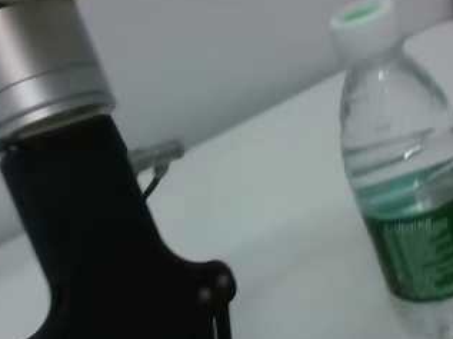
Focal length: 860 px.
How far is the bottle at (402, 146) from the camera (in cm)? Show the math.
Actual size ≈ 18.0 cm
Endpoints: (364, 0), (452, 337)
Apparent size = sqrt((452 - 364)^2 + (337 - 0)^2) = 348 px
Depth = focal length * actual size / apparent size = 860 * 18.0 / 348 = 44.5 cm
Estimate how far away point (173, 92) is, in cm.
85.1
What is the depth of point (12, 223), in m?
0.842
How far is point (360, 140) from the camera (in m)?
0.422
